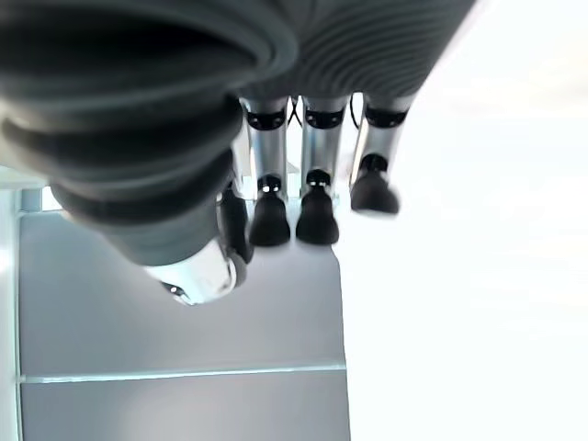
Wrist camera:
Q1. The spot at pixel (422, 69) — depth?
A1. The spot at pixel (422, 69) sits about 7.7 cm away.

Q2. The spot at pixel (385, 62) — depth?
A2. The spot at pixel (385, 62) sits about 7.3 cm away.

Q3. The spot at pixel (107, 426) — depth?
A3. The spot at pixel (107, 426) sits about 100.7 cm away.

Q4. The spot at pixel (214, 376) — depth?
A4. The spot at pixel (214, 376) sits about 103.2 cm away.

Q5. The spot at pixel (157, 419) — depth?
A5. The spot at pixel (157, 419) sits about 101.2 cm away.

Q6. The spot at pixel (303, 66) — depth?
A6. The spot at pixel (303, 66) sits about 7.1 cm away.

